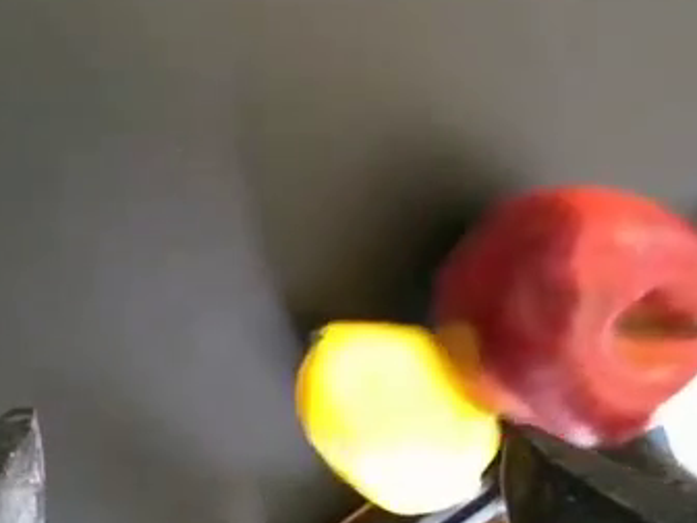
Considering only the image's vertical axis, the way the red apple lies from the yellow lemon is up.
To place the red apple at the yellow lemon, the robot would have to move it horizontally to the left in the image.
